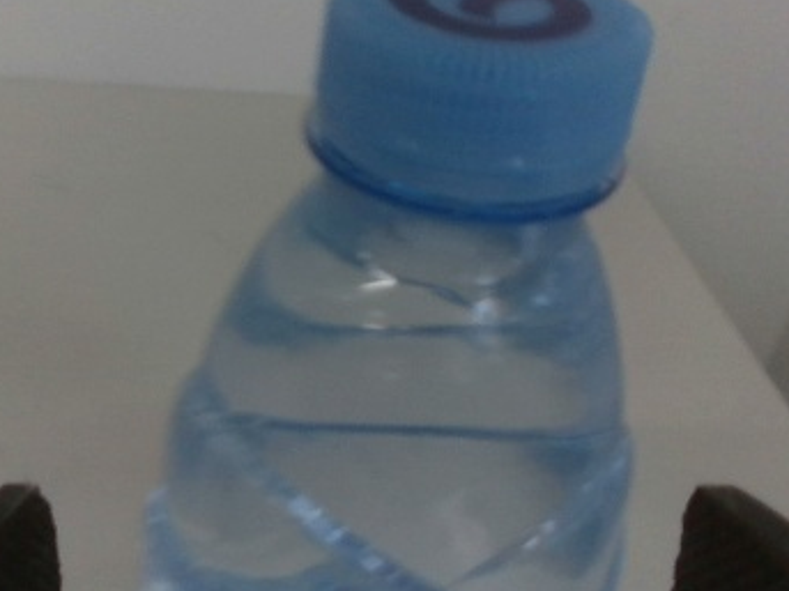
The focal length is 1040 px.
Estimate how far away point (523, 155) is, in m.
0.434
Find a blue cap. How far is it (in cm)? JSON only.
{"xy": [486, 77], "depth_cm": 45.1}
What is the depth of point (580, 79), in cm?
46.2
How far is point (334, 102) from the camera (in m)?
0.447
